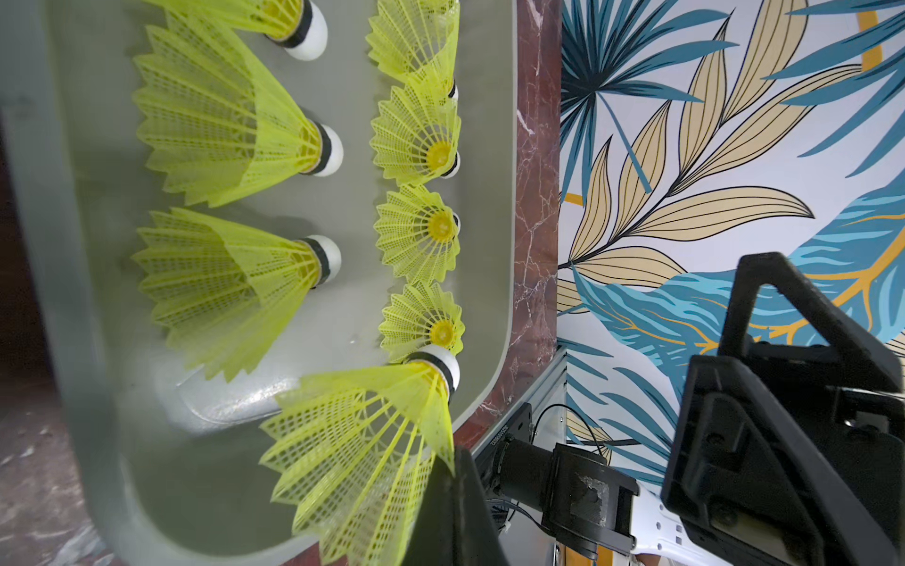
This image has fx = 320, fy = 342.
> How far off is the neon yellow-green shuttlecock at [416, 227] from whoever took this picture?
Seen from the camera, the neon yellow-green shuttlecock at [416, 227] lies at a depth of 0.25 m.
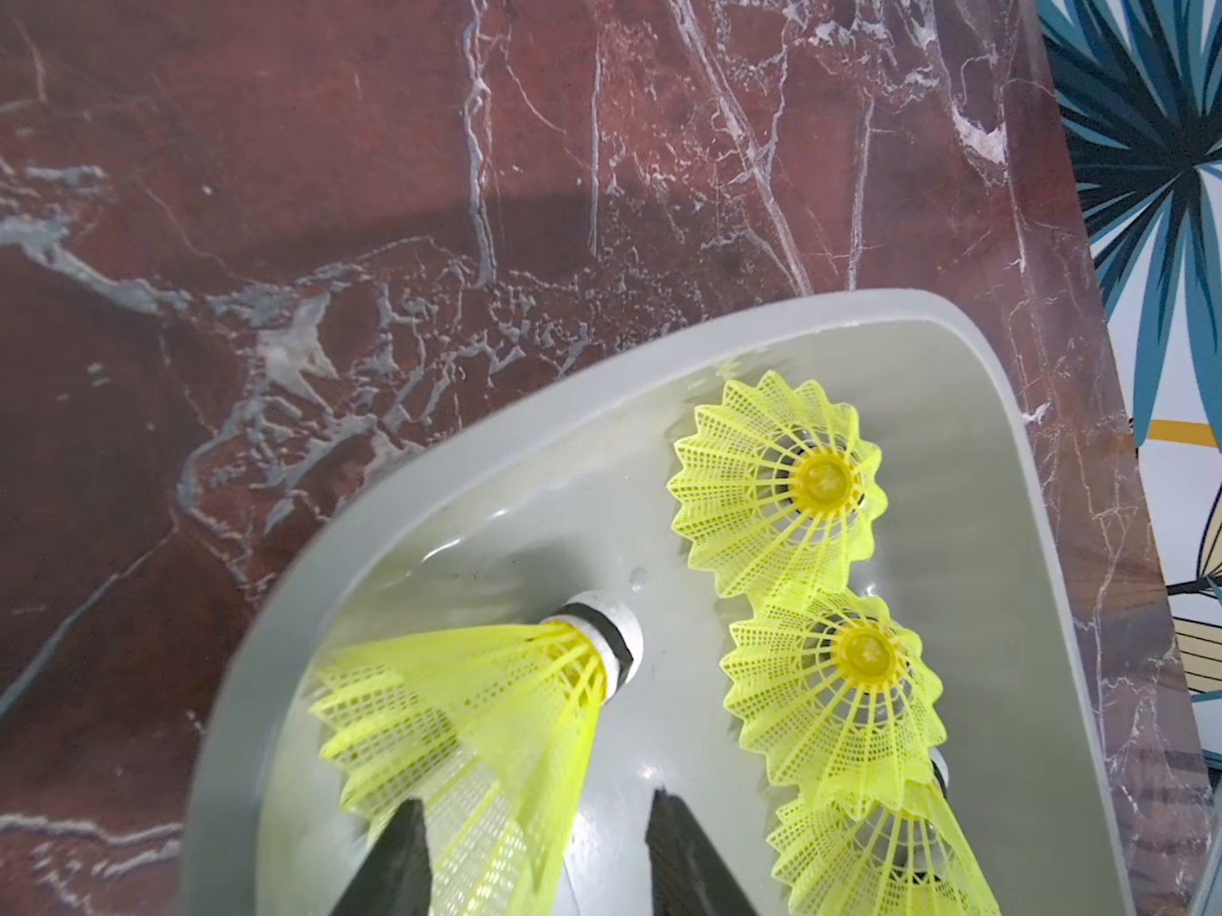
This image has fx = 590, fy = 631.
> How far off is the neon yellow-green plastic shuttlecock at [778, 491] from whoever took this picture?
Seen from the camera, the neon yellow-green plastic shuttlecock at [778, 491] lies at a depth of 0.19 m.
